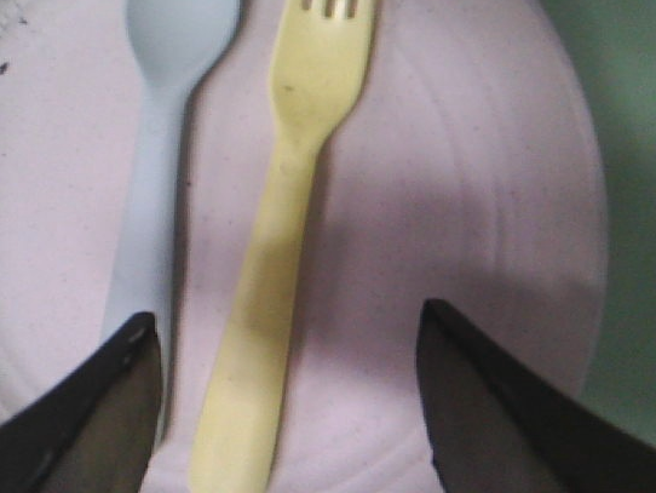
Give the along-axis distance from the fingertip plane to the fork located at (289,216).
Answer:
About 4.4 centimeters along the axis.
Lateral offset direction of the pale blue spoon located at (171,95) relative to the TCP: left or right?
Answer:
Should be left.
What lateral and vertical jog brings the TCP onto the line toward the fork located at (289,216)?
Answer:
0.2 centimeters left and 1.0 centimeters up in the gripper's frame.
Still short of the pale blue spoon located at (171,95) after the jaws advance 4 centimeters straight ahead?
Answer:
yep
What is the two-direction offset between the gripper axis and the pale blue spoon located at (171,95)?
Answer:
Aligning the claw with the pale blue spoon located at (171,95) in the gripper frame takes 3.3 centimeters left and 3.9 centimeters up.
